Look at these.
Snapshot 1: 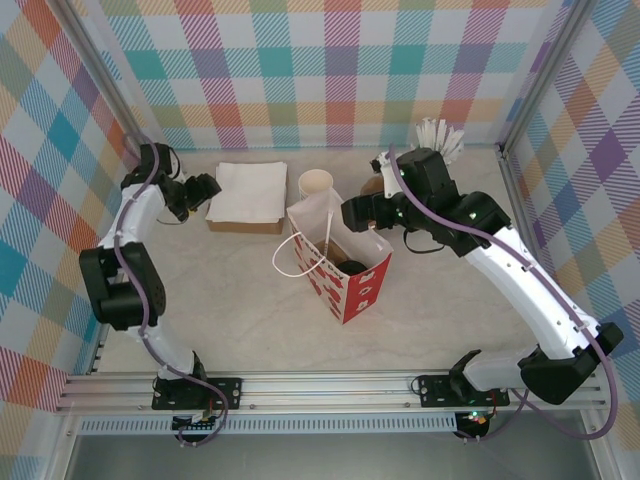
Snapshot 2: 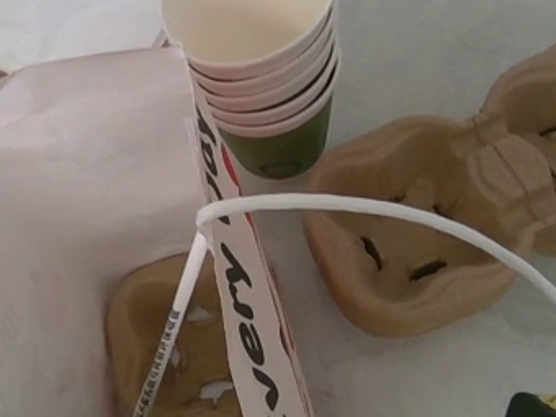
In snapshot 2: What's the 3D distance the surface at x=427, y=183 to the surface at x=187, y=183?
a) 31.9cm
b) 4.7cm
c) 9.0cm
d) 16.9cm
d
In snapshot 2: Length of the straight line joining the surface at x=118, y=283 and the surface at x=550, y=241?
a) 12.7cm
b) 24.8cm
b
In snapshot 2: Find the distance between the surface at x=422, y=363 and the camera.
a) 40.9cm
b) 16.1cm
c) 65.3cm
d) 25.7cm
a
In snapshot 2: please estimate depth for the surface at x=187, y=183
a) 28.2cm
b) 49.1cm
a
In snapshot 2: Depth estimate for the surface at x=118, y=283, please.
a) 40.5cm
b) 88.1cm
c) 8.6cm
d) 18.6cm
a
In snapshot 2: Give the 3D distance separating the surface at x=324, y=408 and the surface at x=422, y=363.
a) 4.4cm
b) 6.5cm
b
